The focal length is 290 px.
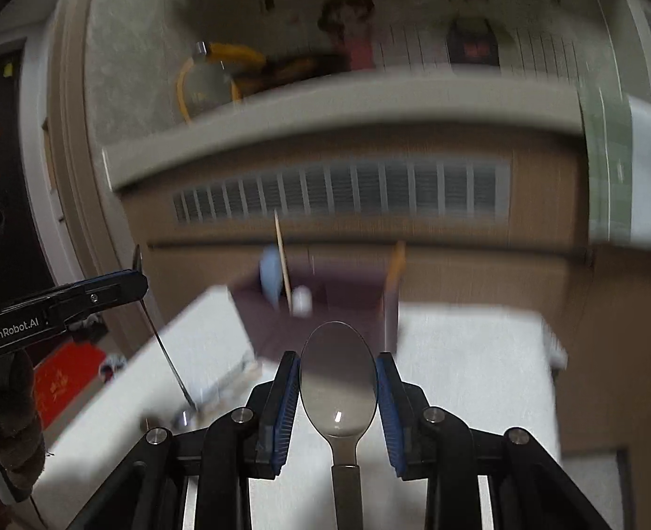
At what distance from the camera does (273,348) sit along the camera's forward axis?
0.330 meters

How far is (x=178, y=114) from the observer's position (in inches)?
27.43

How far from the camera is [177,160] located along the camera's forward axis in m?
0.444

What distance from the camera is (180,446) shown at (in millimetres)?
65

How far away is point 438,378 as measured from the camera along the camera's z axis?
286 millimetres

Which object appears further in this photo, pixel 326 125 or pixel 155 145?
pixel 155 145

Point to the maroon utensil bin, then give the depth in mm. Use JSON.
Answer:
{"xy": [339, 296], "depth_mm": 339}

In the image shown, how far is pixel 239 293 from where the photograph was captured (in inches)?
12.47

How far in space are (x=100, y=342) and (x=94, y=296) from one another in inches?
65.57

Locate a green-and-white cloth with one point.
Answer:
(644, 174)

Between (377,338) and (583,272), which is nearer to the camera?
(377,338)

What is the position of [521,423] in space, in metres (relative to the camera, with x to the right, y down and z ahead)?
(0.193, 0.152, 0.203)

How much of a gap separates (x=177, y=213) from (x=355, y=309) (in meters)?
0.413

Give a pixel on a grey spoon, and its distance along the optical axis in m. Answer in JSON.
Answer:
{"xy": [339, 381], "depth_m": 0.109}

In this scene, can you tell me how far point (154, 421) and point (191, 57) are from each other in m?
0.992

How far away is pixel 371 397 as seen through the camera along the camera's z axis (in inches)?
4.08

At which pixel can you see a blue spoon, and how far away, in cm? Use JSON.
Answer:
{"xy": [270, 280], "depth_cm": 35.5}

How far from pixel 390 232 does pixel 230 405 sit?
29.9 centimetres

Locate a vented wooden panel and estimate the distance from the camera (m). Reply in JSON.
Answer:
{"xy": [348, 193], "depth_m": 0.383}

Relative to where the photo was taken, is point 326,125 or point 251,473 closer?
point 251,473

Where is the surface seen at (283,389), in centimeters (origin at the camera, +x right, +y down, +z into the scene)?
(-1.4, 4.2, 9.1)

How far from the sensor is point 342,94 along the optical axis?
1.002ft

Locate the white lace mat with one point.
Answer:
(470, 367)
